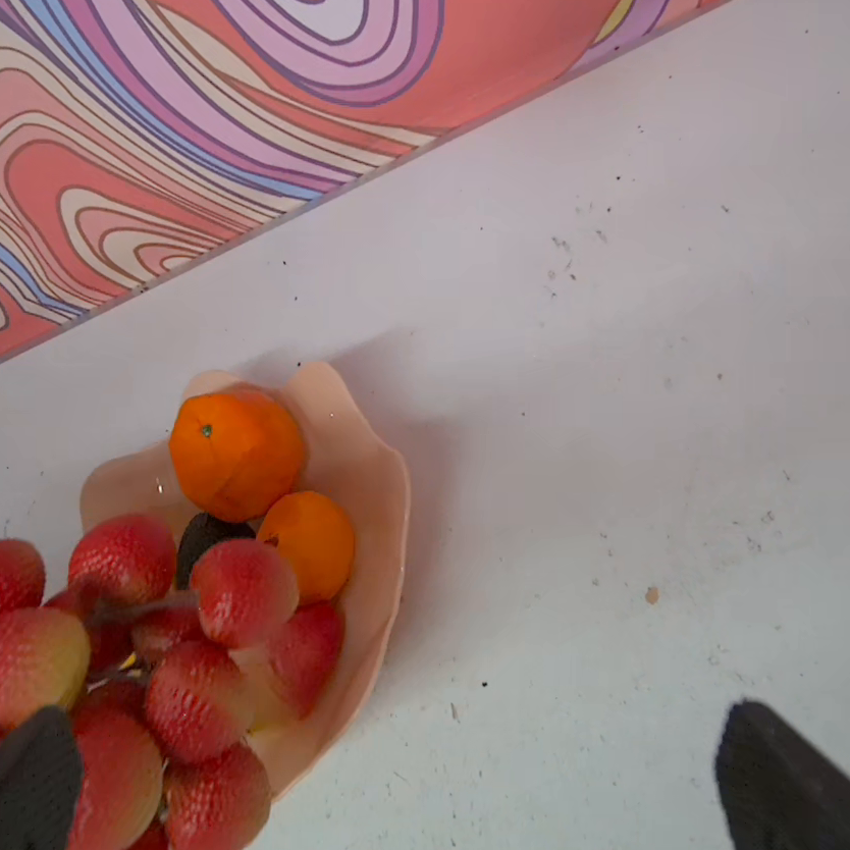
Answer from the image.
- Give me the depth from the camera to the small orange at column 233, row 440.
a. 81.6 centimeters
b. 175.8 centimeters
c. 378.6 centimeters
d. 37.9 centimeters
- d. 37.9 centimeters
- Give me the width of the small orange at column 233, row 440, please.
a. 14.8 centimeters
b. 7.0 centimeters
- b. 7.0 centimeters
